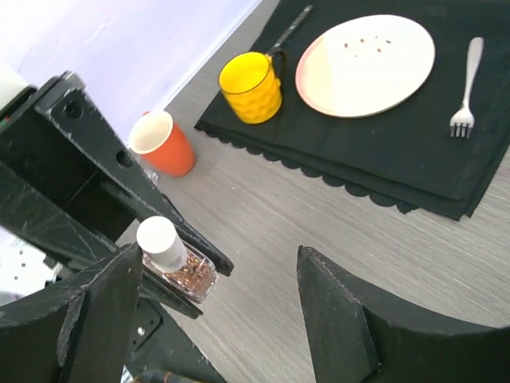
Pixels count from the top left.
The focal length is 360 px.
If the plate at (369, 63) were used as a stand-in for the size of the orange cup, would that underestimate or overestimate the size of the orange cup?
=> overestimate
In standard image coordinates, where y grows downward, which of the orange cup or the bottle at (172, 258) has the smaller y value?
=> the orange cup
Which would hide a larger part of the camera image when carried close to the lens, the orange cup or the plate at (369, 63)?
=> the plate
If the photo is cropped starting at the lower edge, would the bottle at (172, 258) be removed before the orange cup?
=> yes
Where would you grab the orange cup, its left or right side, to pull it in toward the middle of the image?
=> right
